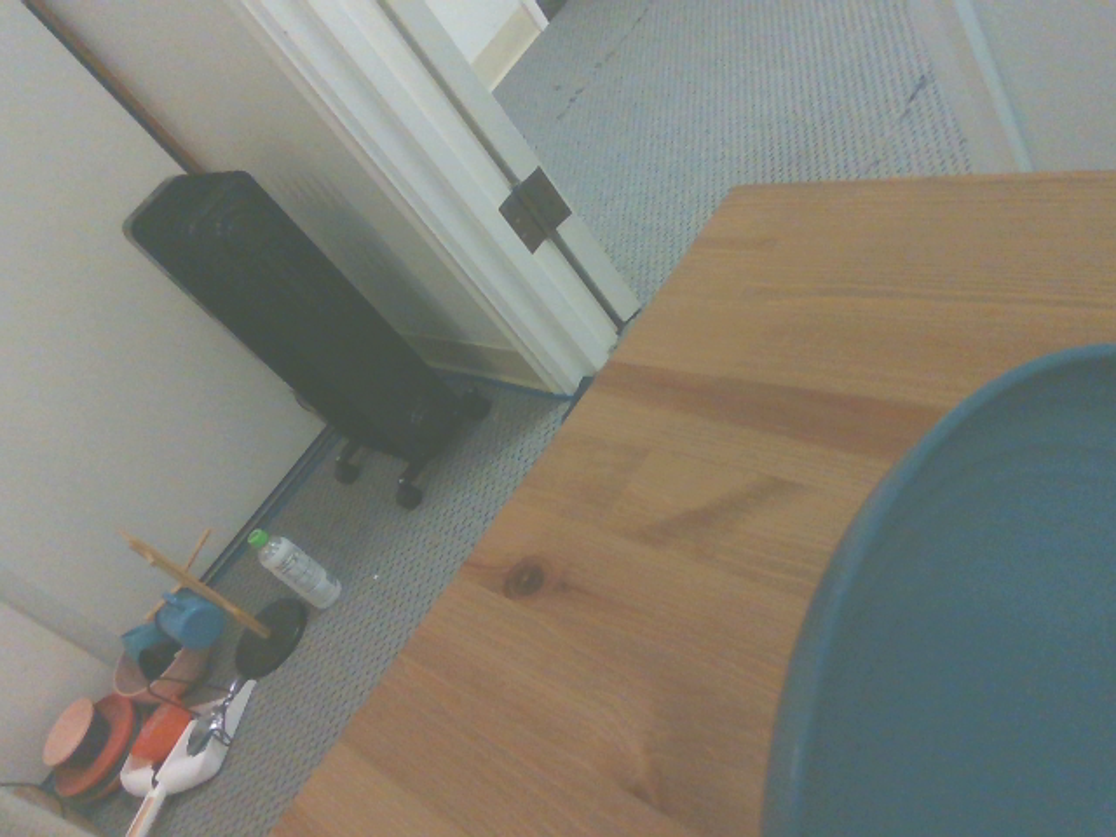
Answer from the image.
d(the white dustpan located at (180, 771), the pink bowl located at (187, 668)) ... 22.9 cm
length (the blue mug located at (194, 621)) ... 11.4 cm
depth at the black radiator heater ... 165.7 cm
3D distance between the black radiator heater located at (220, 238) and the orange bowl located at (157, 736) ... 90.9 cm
